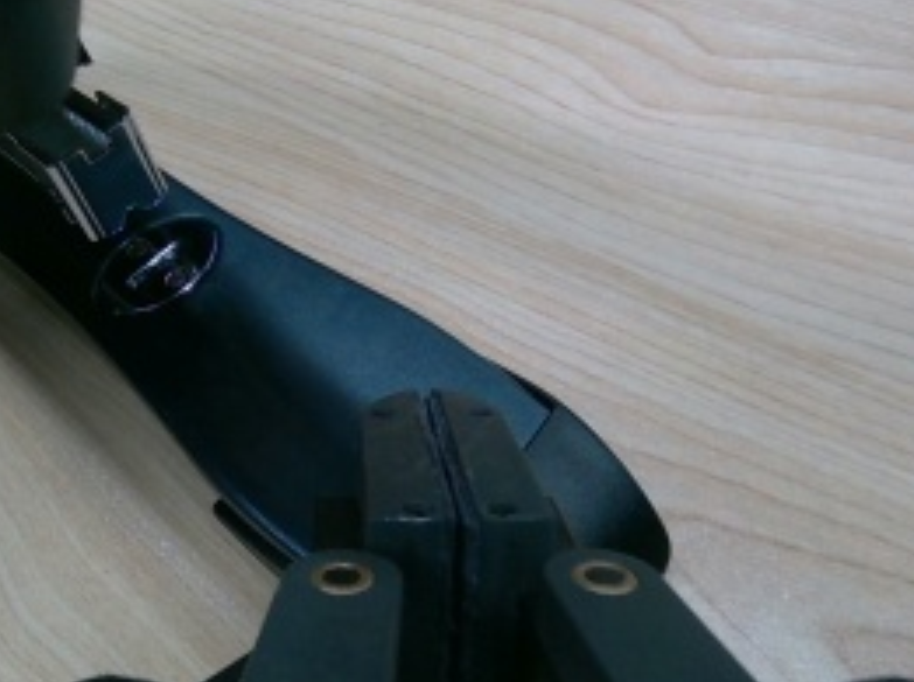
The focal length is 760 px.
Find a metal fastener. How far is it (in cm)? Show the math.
Location: (162, 271)
Opposite edges: (96, 295), (218, 234)
Size in pixels = √((218 - 96)² + (295 - 234)²) = 136 px
Real size ≈ 2.7 cm
Distance = focal length × real size / size in pixels = 760 × 2.7 / 136 = 15.1 cm
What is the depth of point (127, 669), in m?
0.124
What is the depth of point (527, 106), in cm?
18.6
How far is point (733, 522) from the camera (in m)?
0.119
